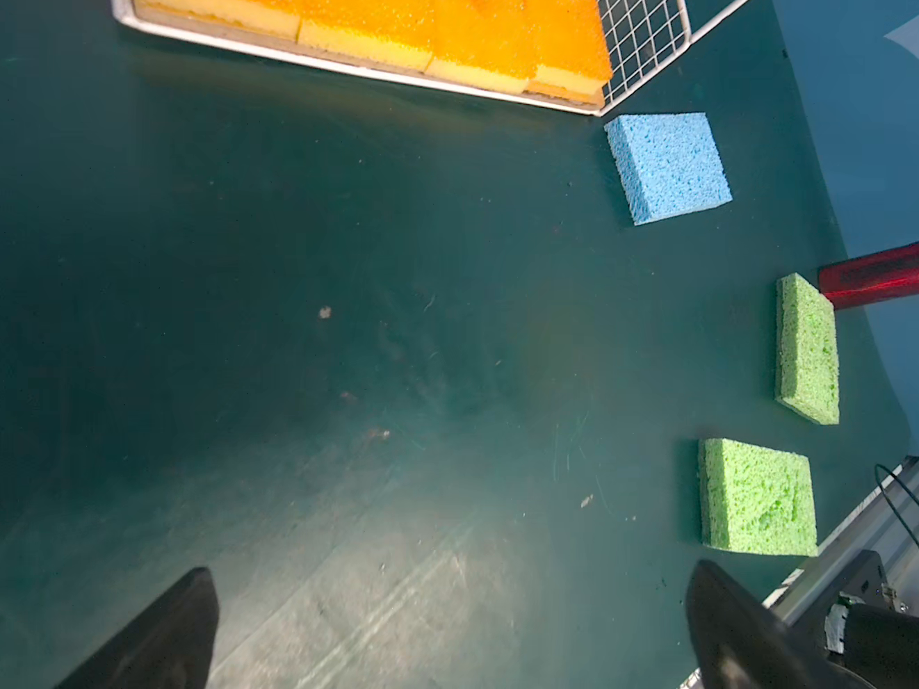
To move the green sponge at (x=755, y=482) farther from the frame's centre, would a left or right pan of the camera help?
Left.
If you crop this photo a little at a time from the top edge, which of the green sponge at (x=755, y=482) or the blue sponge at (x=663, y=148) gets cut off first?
The blue sponge.
